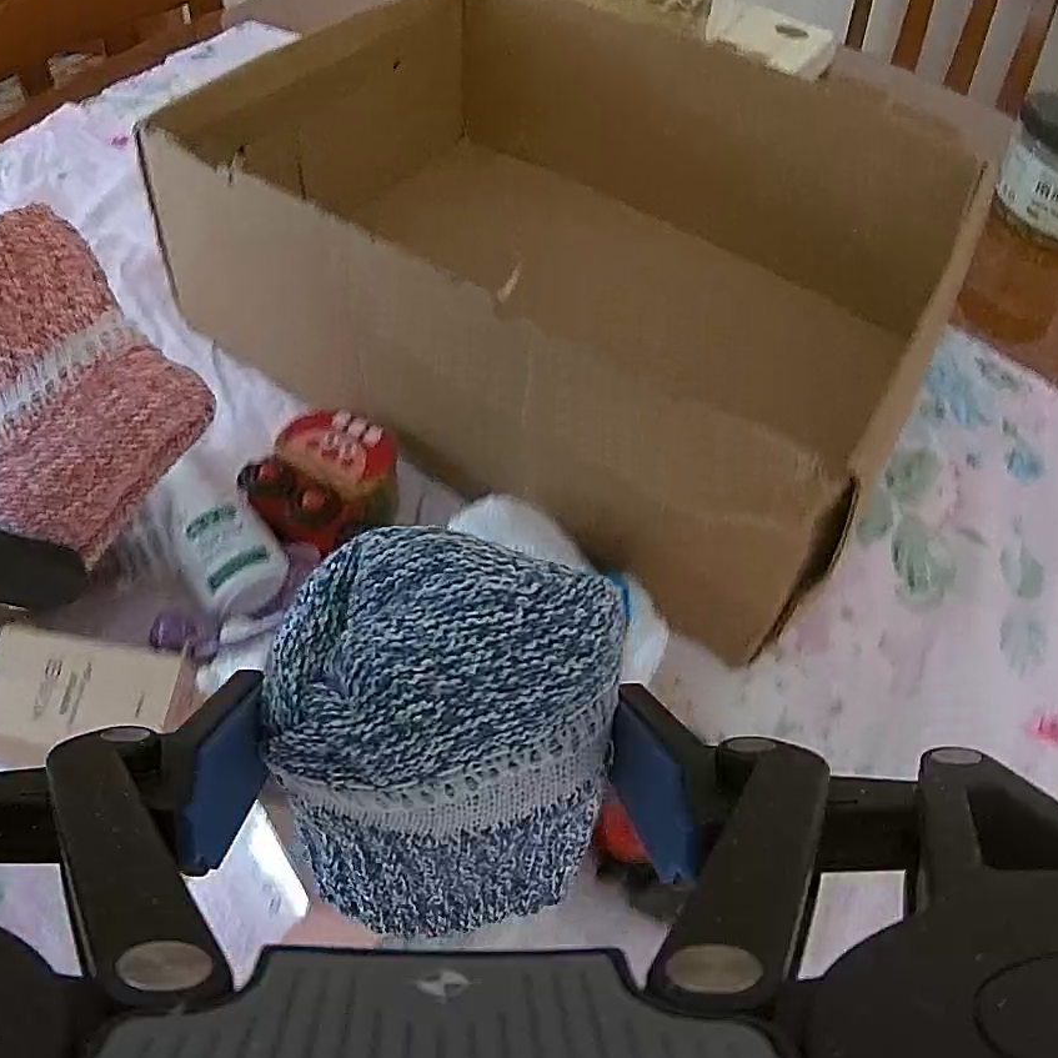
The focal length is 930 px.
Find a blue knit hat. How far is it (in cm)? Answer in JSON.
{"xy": [444, 726], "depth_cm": 11.7}
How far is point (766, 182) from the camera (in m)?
0.403
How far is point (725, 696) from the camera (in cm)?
29.4
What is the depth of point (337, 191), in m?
0.448
